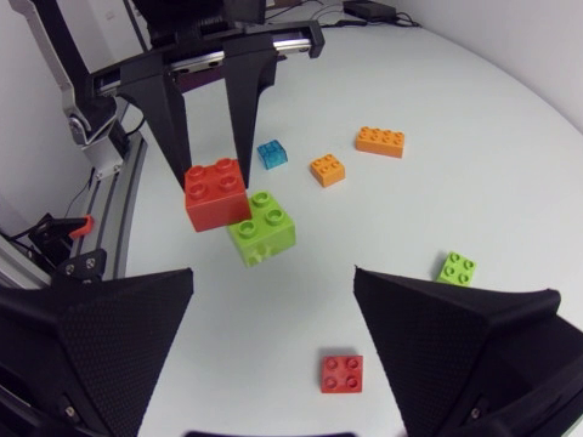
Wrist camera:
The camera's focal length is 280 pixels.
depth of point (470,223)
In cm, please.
Approximately 26.6 cm
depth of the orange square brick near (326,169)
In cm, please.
Approximately 32.4 cm
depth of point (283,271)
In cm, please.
Approximately 27.4 cm
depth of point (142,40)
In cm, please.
Approximately 201.9 cm
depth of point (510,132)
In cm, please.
Approximately 34.2 cm
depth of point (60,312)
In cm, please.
Approximately 3.7 cm
